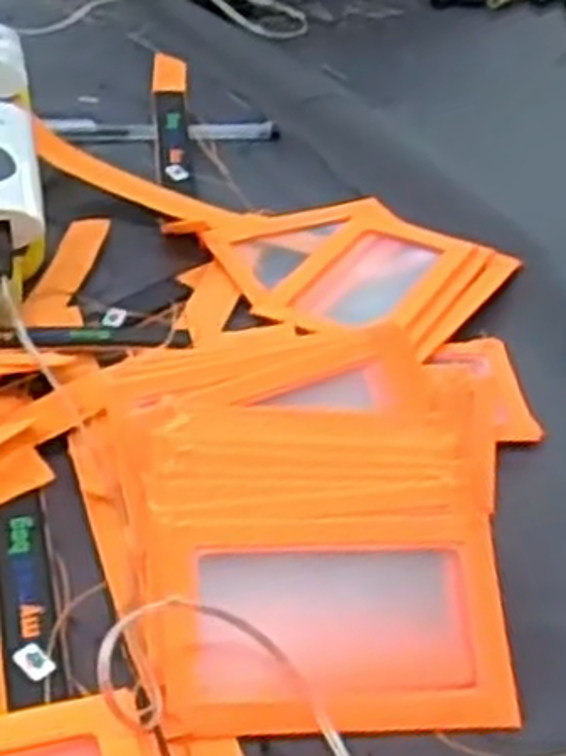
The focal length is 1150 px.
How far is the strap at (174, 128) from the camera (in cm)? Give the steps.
Opposite edges: (168, 53), (174, 188)
Real size ≈ 7.8 cm
Size in pixels = sqrt((174 - 168)^2 + (188 - 53)^2) = 135 px
Depth = focal length * real size / size in pixels = 1150 * 7.8 / 135 = 66.4 cm
